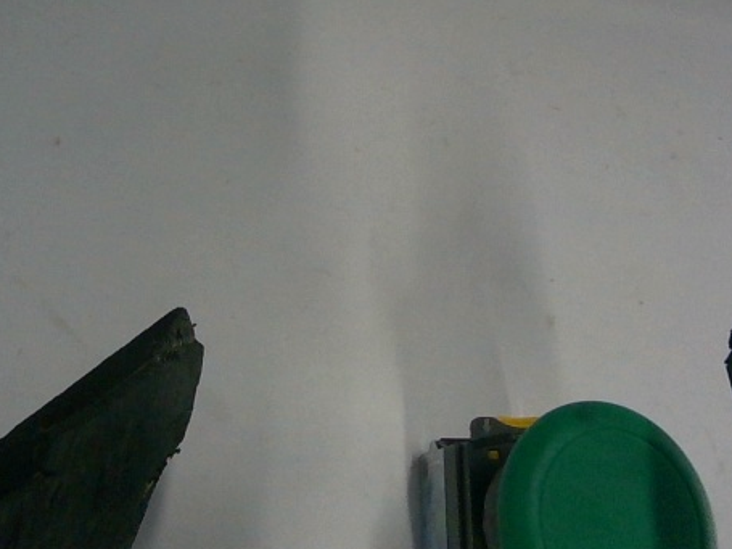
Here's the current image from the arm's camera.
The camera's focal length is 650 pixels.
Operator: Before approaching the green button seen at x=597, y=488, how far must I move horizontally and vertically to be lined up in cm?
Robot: Just 2.0 cm to the right and 1.9 cm down.
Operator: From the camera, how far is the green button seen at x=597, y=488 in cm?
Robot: Maybe 9.8 cm.
